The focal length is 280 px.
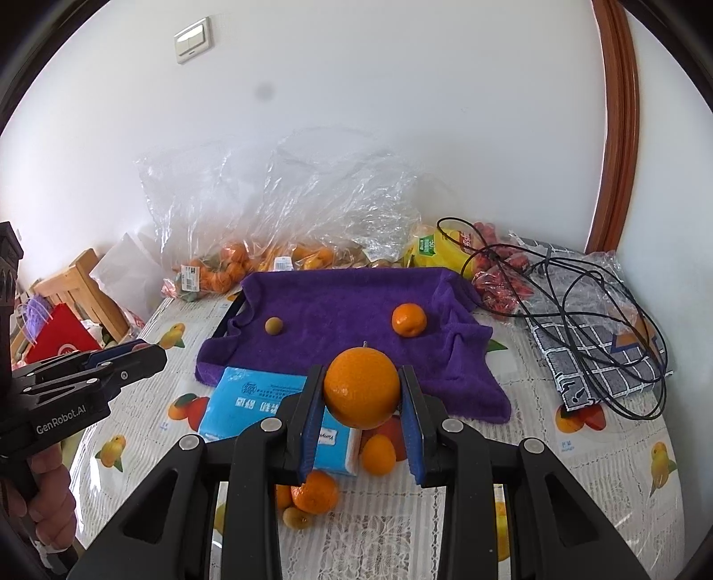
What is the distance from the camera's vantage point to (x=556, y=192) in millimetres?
412

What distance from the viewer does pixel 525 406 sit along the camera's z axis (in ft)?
0.827

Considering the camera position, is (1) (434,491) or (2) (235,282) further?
(2) (235,282)

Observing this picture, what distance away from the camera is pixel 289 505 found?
0.635 feet

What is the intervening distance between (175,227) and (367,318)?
1.155 feet

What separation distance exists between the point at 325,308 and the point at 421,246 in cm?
18.2

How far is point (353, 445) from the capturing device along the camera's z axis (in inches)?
8.42

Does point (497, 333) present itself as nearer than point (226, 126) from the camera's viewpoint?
Yes

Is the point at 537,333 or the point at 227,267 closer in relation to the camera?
the point at 537,333

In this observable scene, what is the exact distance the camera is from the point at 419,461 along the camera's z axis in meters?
0.065

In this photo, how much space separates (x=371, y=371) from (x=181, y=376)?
1.229ft

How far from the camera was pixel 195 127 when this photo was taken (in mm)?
393

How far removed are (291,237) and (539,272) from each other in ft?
1.346

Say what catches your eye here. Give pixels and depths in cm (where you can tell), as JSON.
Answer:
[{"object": "black cable", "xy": [565, 312]}, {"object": "wooden chair", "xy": [80, 286]}, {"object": "large orange", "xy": [362, 387], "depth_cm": 9.5}, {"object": "checked bag", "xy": [610, 380]}]

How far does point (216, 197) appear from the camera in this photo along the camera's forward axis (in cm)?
44.5

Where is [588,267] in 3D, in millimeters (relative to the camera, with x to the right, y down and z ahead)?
(404, -65, 363)

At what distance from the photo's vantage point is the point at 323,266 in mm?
451

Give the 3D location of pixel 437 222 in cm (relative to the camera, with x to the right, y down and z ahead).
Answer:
(13.7, -14.5, 46.7)
